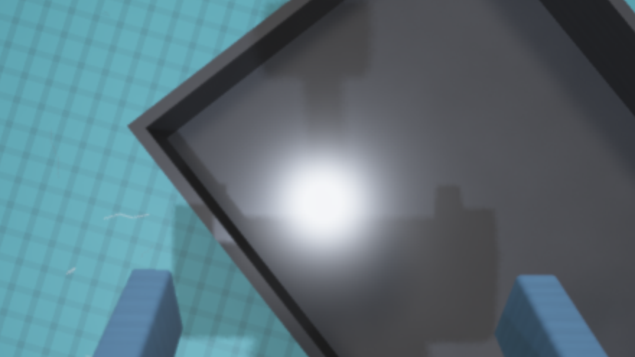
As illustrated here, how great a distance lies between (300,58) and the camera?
18.5cm

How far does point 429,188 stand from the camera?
0.186m

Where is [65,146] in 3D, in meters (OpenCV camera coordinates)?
(-0.107, -0.013, 0.180)

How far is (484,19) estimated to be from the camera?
0.191 metres

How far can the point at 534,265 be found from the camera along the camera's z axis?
0.187 meters

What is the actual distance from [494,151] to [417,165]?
0.033 meters

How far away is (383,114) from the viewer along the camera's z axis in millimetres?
186

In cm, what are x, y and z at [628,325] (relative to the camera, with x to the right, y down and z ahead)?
(13.0, 6.2, 18.8)

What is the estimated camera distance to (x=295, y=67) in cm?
18.5

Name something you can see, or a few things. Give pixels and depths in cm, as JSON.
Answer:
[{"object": "tray", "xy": [472, 178], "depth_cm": 18.7}]

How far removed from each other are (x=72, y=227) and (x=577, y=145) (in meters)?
0.217

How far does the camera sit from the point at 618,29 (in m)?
0.171

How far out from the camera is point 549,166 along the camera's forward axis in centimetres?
18.9
